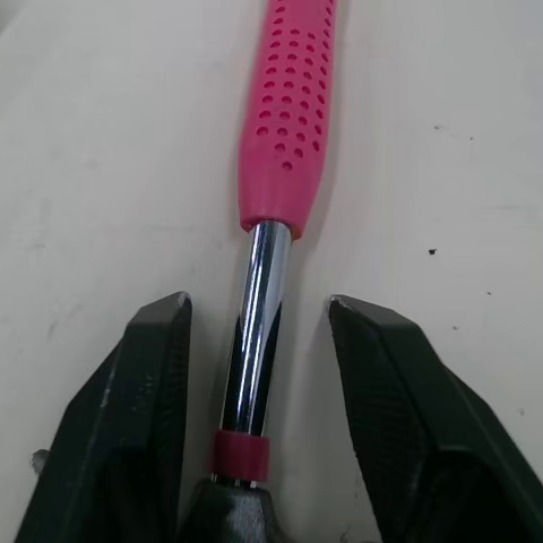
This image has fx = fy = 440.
Please tell me how long the chrome shaft at (257, 322) is. I need it in centimetres. Round it. 5 cm.
What's the as-the-crow-flies distance from the chrome shaft at (257, 322) to the pink handle at (283, 146) in centimetres? Round it. 5 cm.
What's the z-distance of the pink handle at (283, 146) from the camera in centimetres? Round it. 11 cm.
